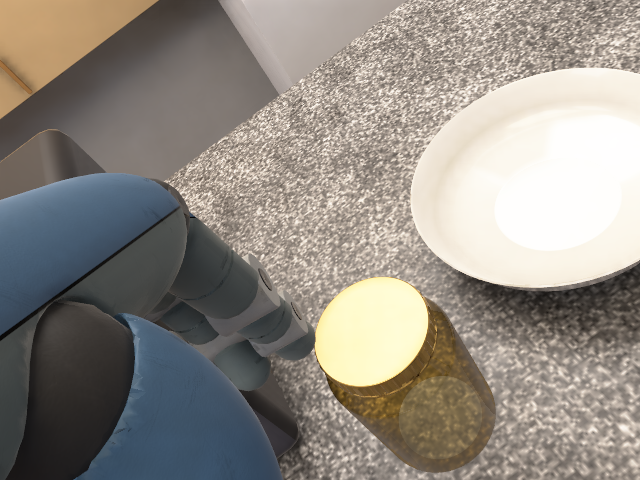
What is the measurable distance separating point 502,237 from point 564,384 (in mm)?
158

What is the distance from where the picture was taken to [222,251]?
0.223m

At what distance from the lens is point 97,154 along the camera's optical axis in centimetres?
196.0

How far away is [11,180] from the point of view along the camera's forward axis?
47.1cm

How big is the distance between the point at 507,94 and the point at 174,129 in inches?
61.25

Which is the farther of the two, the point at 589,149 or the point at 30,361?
the point at 589,149

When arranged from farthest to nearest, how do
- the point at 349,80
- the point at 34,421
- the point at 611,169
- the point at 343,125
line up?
the point at 349,80 → the point at 343,125 → the point at 611,169 → the point at 34,421

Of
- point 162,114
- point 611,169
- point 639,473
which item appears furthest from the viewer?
point 162,114

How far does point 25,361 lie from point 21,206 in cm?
4.2

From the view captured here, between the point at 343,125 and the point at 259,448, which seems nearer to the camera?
the point at 259,448

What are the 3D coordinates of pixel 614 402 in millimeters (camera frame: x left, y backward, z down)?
(-228, -467, 126)

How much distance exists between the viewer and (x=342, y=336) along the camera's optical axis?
41.8 cm

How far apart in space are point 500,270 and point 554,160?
146 mm

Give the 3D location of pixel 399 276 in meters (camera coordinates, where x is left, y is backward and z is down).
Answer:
(-0.083, -0.631, 0.038)

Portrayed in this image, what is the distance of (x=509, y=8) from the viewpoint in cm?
81.3

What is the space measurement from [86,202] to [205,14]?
1858 millimetres

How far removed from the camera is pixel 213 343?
307 millimetres

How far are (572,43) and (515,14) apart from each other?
0.111 m

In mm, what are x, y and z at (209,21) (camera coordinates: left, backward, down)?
(341, -1865, -675)

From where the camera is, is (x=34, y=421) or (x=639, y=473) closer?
(x=34, y=421)

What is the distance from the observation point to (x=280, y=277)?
2.320 ft

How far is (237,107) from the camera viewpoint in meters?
2.070

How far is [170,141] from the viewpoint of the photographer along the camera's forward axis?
2040mm
